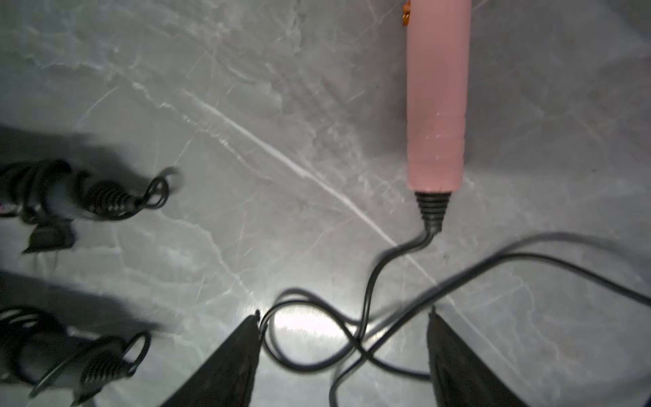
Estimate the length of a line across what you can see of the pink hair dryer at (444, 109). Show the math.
Actual size ~ 3.3 cm
Opposite edges: (407, 108), (465, 111)
Size in the image = sqrt((465 - 407)**2 + (111 - 108)**2) = 58 px
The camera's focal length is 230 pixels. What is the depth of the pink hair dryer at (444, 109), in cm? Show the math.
Depth = focal length * actual size / size in the image = 230 * 3.3 / 58 = 13.1 cm
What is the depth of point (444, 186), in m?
0.136
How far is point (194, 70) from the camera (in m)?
0.188
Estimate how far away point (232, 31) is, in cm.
18.0
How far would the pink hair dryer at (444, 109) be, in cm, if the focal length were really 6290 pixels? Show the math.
Depth = focal length * actual size / size in the image = 6290 * 3.3 / 58 = 357.9 cm
